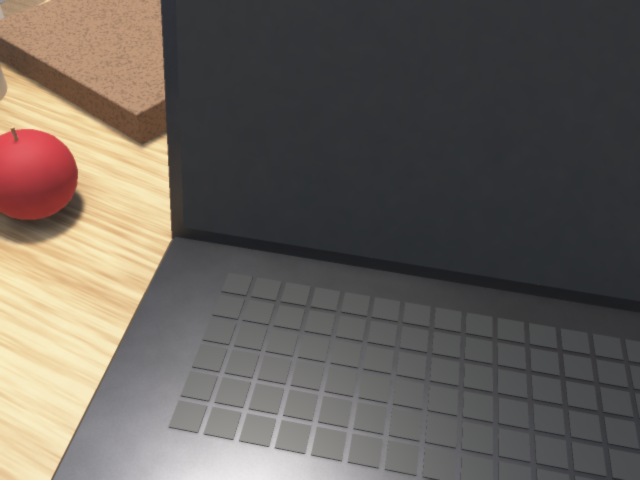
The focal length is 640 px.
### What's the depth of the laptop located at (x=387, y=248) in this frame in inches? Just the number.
16.2

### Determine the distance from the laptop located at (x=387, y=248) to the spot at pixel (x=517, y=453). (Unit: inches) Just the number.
5.7

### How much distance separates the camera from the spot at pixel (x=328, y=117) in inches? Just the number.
14.7

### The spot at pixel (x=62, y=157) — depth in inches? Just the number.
17.3

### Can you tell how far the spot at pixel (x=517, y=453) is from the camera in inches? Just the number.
13.1

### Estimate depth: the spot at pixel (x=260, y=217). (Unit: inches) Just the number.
16.4

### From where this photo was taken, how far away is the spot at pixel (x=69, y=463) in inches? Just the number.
12.6

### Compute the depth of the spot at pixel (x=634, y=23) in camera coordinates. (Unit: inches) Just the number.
12.7

